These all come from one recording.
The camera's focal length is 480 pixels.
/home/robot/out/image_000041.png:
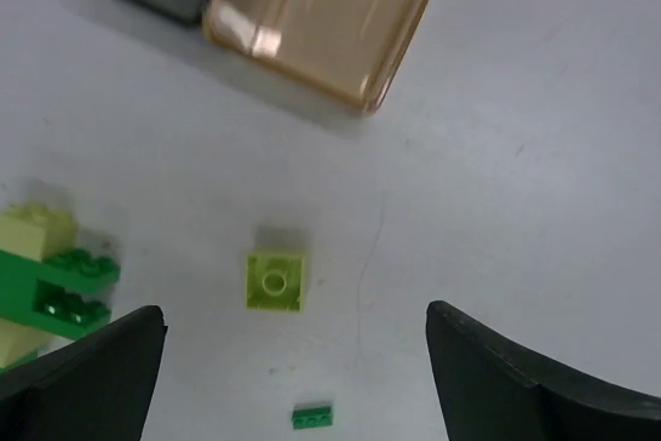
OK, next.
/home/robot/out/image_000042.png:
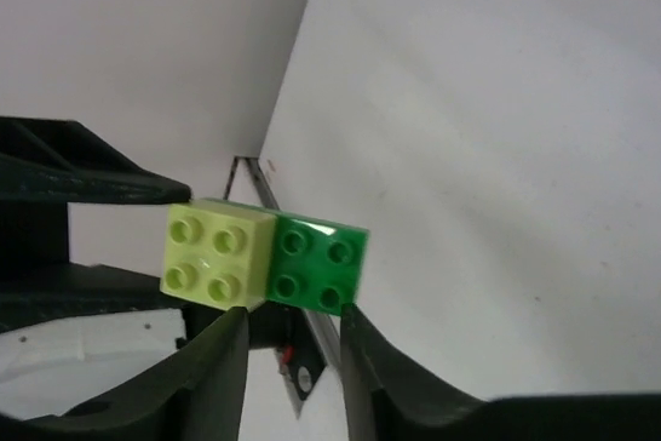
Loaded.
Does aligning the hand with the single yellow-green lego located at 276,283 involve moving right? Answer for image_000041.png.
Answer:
No.
